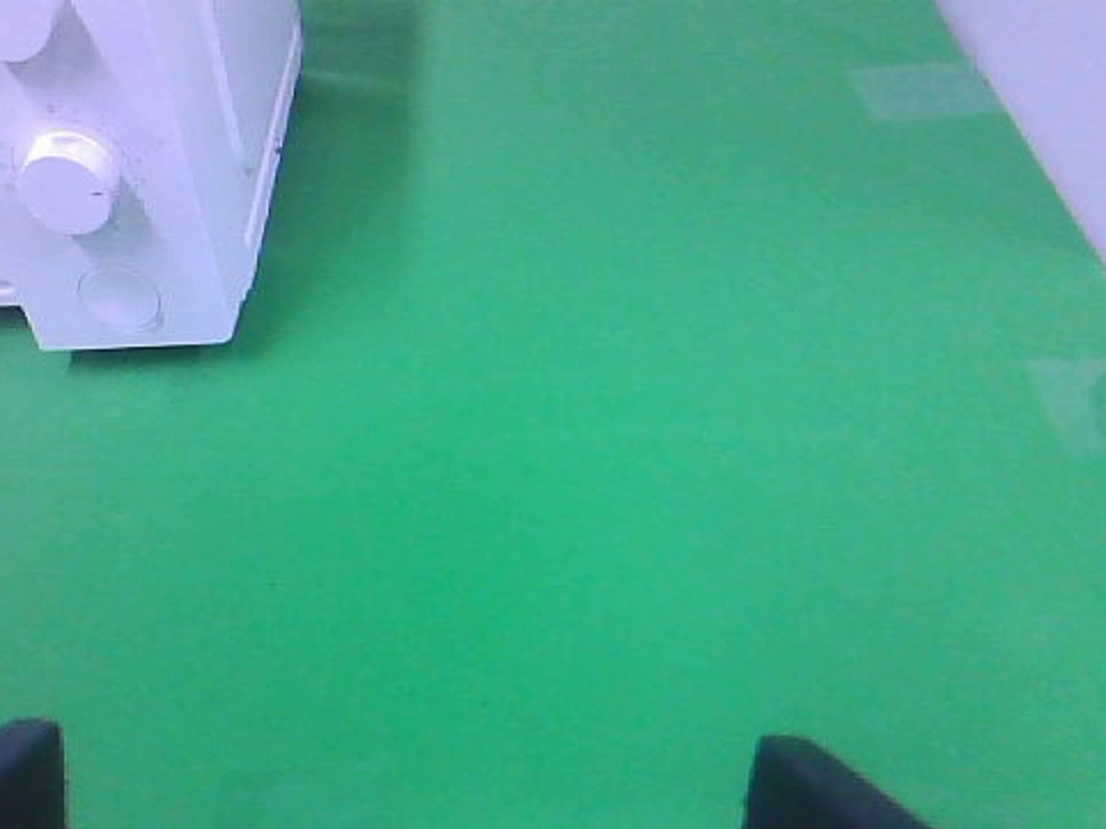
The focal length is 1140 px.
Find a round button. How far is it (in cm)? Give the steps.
Pixel: (69, 182)
Edges: (48, 225), (91, 139)
Apparent size = sqrt((91 - 48)^2 + (225 - 139)^2) = 96 px
Real size ≈ 3.8 cm
Distance = focal length * real size / apparent size = 1140 * 3.8 / 96 = 45.1 cm
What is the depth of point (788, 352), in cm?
51.6
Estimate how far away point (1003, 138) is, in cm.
60.4
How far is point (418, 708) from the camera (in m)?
0.414
